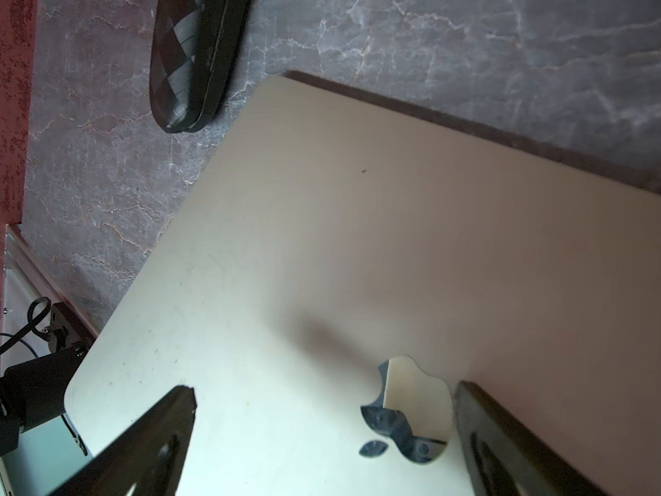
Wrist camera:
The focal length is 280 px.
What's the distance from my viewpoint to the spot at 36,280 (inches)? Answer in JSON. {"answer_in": 15.5}
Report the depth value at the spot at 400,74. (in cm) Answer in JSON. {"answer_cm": 14.7}
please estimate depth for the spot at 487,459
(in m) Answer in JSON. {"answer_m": 0.081}
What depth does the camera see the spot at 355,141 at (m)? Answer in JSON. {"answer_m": 0.146}
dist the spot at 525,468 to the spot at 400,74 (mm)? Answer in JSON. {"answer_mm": 156}
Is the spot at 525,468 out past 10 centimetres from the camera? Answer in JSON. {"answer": false}
